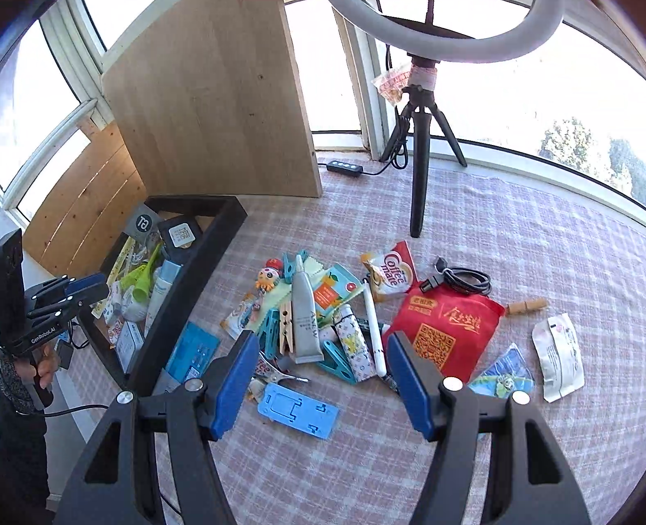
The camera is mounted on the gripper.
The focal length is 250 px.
Q: The point at x=210, y=300 closer than 0.2 m to the lens?
(a) No
(b) Yes
A: (a)
Q: dist the point at x=216, y=204 to the point at x=210, y=300?
(a) 0.174 m
(b) 0.390 m
(c) 0.260 m
(d) 0.116 m
A: (a)
Q: Which is nearer to the camera, would you say: the point at x=216, y=204 or the point at x=347, y=233?
(a) the point at x=347, y=233
(b) the point at x=216, y=204
A: (a)
Q: Could you estimate how far the point at x=433, y=317 is from the camera?
(a) 0.148 m
(b) 0.216 m
A: (b)
Q: What's the camera's distance to the point at x=455, y=388?
(a) 0.135 m
(b) 0.096 m
(c) 0.069 m
(d) 0.190 m
A: (c)
Q: How far away does the point at x=354, y=408 sit from the point where this was shot?
(a) 0.125 m
(b) 0.225 m
A: (b)
Q: From the camera, how far is the point at x=395, y=451?
(a) 0.103 m
(b) 0.349 m
(c) 0.189 m
A: (c)
